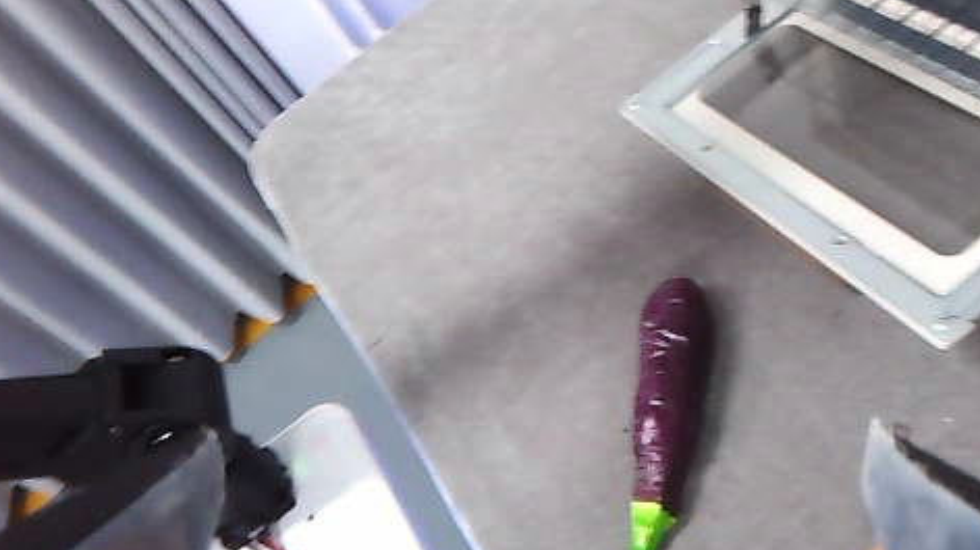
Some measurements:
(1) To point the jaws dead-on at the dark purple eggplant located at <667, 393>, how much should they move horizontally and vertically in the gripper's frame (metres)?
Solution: Go 0.06 metres right and 0.18 metres down.
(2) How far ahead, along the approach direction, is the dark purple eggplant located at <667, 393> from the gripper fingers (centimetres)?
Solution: Roughly 36 centimetres.
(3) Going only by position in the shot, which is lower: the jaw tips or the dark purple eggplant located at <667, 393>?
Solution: In the shot, the jaw tips appear lower than the dark purple eggplant located at <667, 393>.
